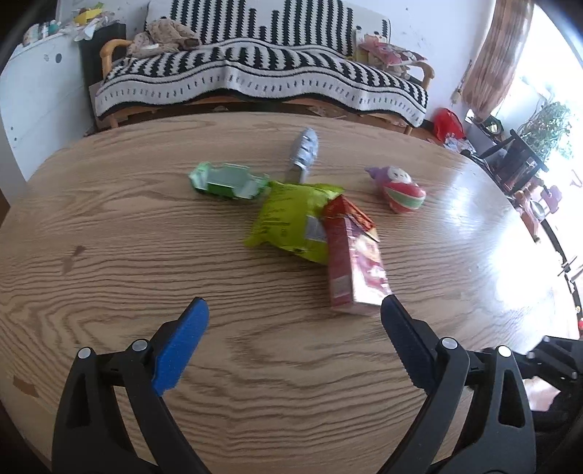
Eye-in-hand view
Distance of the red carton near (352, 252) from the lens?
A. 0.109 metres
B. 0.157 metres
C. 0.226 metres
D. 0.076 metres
B
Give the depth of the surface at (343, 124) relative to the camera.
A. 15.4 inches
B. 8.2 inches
A
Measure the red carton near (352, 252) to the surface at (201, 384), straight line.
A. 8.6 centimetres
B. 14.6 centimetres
B
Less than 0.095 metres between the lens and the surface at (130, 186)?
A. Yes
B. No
B
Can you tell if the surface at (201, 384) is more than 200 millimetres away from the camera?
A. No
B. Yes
A
